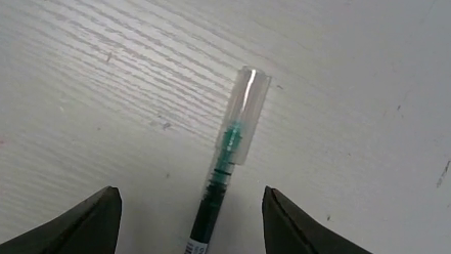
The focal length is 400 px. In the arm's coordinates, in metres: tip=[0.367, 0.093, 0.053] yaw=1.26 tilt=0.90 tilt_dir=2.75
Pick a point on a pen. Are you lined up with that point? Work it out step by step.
Pen: at (252, 85)
Going straight down, the gripper lands at: (185, 189)
Gap right in the picture ≈ 0.031 m
Gap up in the picture ≈ 0.050 m
Picture right, in the arm's axes = (cos(yaw), sin(yaw)) = (cos(1.26), sin(1.26)) = (0.306, 0.952)
Picture up, in the arm's axes = (-sin(yaw), cos(yaw)) = (-0.952, 0.306)
Move = gap right × picture right + gap up × picture up = 0.031 × (0.306, 0.952) + 0.050 × (-0.952, 0.306) = (-0.038, 0.045) m
Target = tip + move = (0.367, 0.093) + (-0.038, 0.045) = (0.329, 0.138) m
Length of the move = √((-0.038)² + 0.045²) = 0.059 m
Lined up (within 0.02 m)? 0.059 ≥ 0.02, so no
